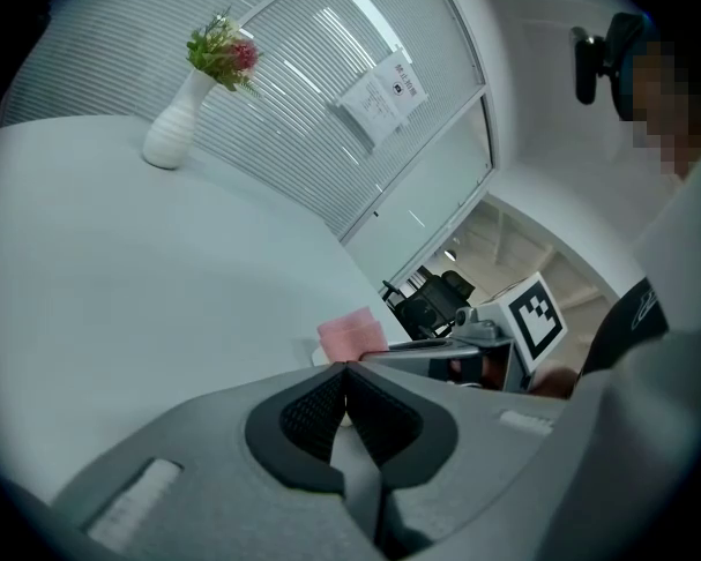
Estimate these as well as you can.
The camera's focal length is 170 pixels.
I'm checking: the point at (478, 268) further than 7 feet from the camera?
a: Yes b: No
a
Let me know the depth of the point at (410, 269).
a: 10 feet b: 6 feet
b
Please give distance of the point at (430, 189) from the point at (320, 259).
a: 5 feet b: 2 feet
a
